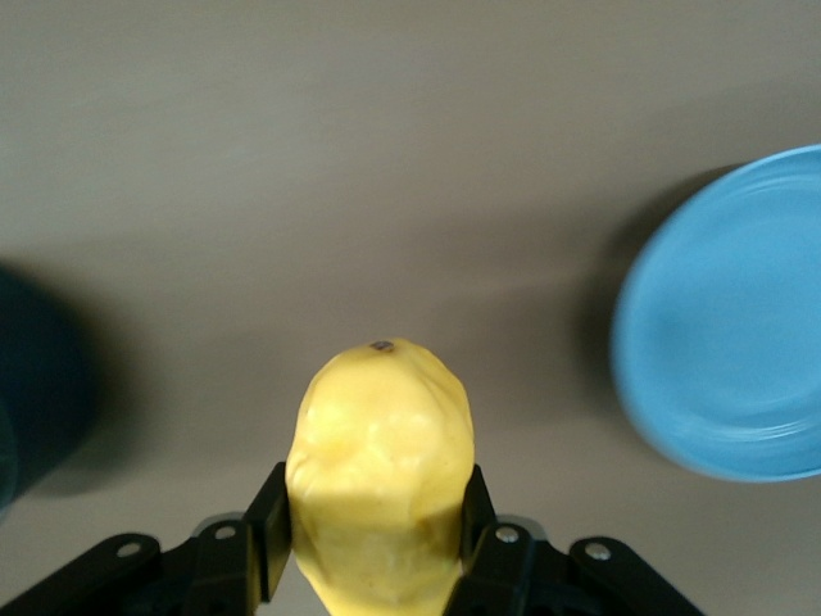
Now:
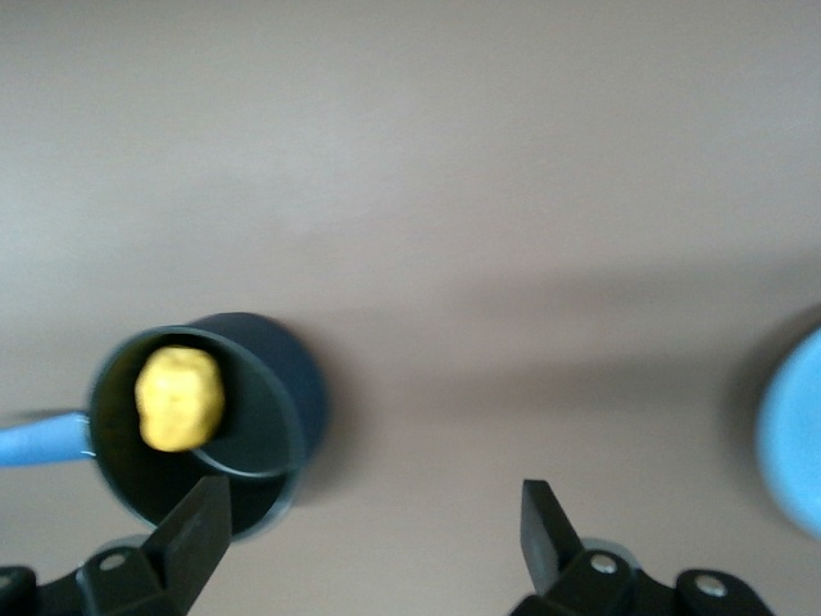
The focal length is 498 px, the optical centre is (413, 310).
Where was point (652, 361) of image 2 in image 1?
[460, 284]
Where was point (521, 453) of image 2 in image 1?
hidden
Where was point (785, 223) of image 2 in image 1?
[604, 97]
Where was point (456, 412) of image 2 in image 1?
[234, 364]
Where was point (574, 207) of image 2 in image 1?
[343, 87]
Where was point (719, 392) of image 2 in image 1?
[541, 316]
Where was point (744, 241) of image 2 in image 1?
[557, 123]
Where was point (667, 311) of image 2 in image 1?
[472, 219]
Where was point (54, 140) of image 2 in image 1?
out of view
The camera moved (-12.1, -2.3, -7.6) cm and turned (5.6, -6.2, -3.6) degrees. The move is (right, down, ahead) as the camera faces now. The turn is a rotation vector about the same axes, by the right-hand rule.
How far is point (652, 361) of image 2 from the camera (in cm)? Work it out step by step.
Match in image 1: (460, 284)
Lens distortion: small
Corrected for the turn = (460, 284) rotated by (-5.6, 6.2, 3.6) degrees = (515, 337)
Disparity in x = 515 - 652 = -137 px
Pixels from centre = 515 - 413 = 102 px
Depth = (focal length * move right - pixels from centre * move ahead) / disparity = (498 * (-12.1) - 102 * (-7.6)) / (-137) = (-6025.8 - (-775.2)) / (-137) = -5250.6 / (-137) = 38.3 cm
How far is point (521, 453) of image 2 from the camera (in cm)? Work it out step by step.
Match in image 1: hidden, so can't triangulate
Estimated depth: about 40.7 cm
